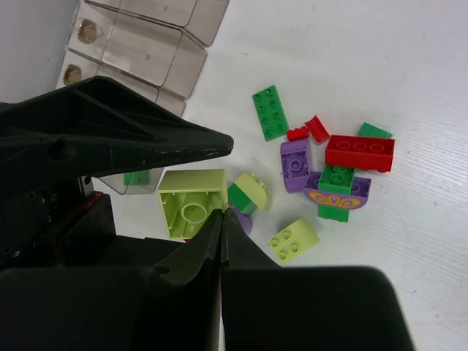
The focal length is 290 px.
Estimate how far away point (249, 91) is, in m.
0.384
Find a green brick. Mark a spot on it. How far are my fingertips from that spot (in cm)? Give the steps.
Where the fingertips would meet: pixel (225, 214), depth: about 14.9 cm
Green brick: pixel (272, 117), depth: about 35.8 cm
Ahead = object depth - fingertip depth = 35.8 - 14.9 = 20.9 cm
Right of the fingertips: about 5.1 cm
Down from the fingertips: about -9.4 cm
Straight-line distance = sqrt(ahead^2 + right^2 + down^2) = sqrt(20.9^2 + 5.1^2 + (-9.4)^2) = 23.5 cm
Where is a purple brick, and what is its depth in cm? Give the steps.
Position in the image: (295, 151)
Edges: (294, 141), (299, 191)
Size in the image = sqrt((299 - 294)^2 + (191 - 141)^2) = 50 px
True size: about 5.8 cm
Depth = focal length * true size / size in the image = 290 * 5.8 / 50 = 33.6 cm
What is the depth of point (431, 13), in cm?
29.4
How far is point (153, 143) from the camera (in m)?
0.130
